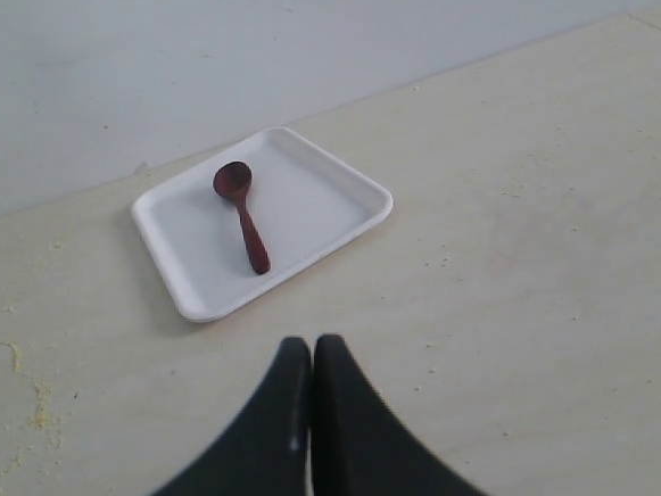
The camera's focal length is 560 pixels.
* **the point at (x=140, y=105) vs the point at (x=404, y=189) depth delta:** 144 millimetres
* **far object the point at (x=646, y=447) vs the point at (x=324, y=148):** the point at (x=324, y=148)
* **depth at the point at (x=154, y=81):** 625 millimetres
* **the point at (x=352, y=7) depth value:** 603 millimetres
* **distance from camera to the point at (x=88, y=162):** 675 millimetres
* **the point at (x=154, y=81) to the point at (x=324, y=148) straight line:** 211 millimetres
